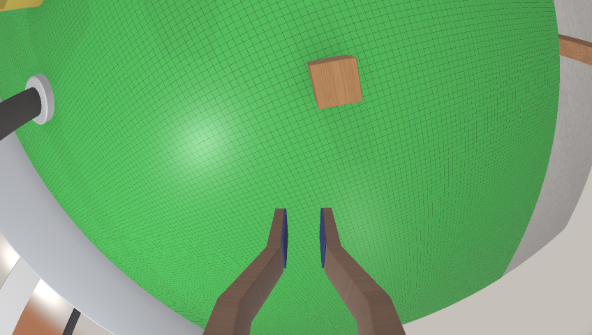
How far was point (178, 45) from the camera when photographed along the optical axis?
8.37 inches

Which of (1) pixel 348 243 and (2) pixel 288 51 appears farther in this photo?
(1) pixel 348 243

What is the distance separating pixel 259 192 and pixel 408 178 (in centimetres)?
21.9

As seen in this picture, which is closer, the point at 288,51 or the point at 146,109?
the point at 288,51

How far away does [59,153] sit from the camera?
27.1 centimetres

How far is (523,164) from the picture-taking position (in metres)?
0.307

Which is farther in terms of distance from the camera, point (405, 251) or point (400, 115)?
point (405, 251)

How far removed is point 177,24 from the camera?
0.199 metres

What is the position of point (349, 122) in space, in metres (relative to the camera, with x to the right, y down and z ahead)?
(0.064, -0.054, 0.268)

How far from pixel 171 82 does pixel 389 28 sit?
25.9 cm

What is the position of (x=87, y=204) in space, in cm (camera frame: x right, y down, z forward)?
(-42.8, 7.5, 33.2)

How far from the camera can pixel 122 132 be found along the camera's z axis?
26.2 cm

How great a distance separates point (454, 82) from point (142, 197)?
1.629 feet

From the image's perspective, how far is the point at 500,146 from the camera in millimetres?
287

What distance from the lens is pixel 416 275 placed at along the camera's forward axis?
46.1cm

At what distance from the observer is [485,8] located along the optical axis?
0.179 m

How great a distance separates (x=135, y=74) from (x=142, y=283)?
1.807 ft
